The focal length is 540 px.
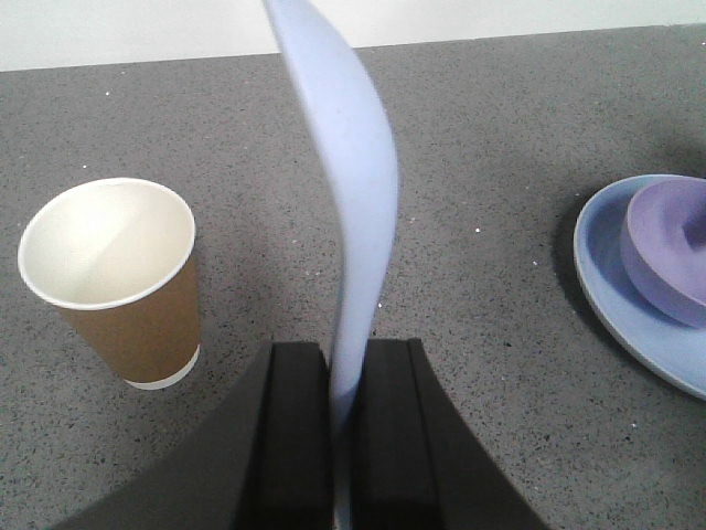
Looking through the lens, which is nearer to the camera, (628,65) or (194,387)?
(194,387)

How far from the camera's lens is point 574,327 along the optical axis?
42.5 centimetres

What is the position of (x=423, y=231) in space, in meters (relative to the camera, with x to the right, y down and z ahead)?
(0.073, -0.010, 0.479)

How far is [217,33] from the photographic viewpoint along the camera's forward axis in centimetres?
60.5

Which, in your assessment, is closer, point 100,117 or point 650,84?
point 100,117

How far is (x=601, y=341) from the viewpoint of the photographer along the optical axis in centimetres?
41.8

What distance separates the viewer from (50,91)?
57.1cm

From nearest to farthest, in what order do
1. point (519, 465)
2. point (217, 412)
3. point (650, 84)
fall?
1. point (217, 412)
2. point (519, 465)
3. point (650, 84)

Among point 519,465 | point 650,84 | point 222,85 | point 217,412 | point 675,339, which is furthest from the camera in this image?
point 650,84

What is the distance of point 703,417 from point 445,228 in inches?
9.16

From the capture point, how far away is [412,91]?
2.007 ft

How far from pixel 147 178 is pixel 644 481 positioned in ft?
1.49

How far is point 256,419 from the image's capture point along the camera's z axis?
0.276 feet

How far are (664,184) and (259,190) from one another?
0.35m

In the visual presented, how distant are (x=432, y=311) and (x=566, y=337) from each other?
10.2cm

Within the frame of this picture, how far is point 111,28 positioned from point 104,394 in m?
0.40

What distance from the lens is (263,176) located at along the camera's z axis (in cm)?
51.2

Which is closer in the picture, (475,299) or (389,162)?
(389,162)

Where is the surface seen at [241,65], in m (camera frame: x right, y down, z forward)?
(-0.113, -0.202, 0.621)

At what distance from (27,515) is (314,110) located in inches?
13.65

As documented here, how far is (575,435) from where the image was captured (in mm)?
370

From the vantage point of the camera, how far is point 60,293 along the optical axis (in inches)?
11.63

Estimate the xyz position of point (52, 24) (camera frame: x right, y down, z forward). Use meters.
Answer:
(-0.293, -0.222, 0.557)
